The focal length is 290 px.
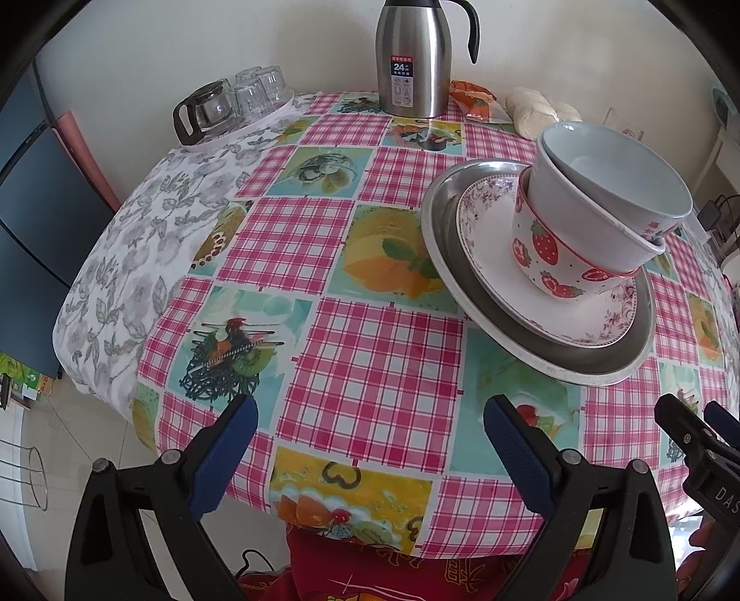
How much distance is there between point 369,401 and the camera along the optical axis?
198mm

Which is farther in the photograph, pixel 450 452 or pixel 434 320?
pixel 434 320

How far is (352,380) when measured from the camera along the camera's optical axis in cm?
20.7

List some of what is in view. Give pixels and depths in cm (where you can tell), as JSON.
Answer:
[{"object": "small glass pot", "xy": [231, 107]}, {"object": "floral white plate", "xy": [504, 278], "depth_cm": 19.9}, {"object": "strawberry bowl", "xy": [551, 259], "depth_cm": 15.2}, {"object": "metal plate", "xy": [532, 342], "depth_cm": 15.6}, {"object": "steel thermos", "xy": [414, 56]}, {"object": "plain white bowl", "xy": [574, 217], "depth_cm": 11.9}]

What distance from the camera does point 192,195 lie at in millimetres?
342

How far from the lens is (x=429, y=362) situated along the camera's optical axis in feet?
0.69

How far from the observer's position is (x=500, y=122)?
0.36 metres

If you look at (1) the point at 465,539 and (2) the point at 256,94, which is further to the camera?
(2) the point at 256,94

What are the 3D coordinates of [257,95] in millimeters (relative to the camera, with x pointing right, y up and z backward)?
(-213, 427, -388)

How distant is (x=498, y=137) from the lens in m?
0.35

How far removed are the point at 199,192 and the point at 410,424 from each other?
41.8cm

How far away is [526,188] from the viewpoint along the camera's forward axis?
0.16 meters

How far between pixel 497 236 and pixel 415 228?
85 mm

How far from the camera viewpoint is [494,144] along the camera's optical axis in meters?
0.34

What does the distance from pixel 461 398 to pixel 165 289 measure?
32.7 cm

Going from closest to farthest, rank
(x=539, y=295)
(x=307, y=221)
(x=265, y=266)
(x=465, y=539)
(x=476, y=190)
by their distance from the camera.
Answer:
(x=465, y=539)
(x=539, y=295)
(x=476, y=190)
(x=265, y=266)
(x=307, y=221)

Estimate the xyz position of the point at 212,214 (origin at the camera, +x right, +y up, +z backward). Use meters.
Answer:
(-0.204, 0.136, -0.314)

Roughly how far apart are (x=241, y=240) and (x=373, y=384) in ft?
0.70
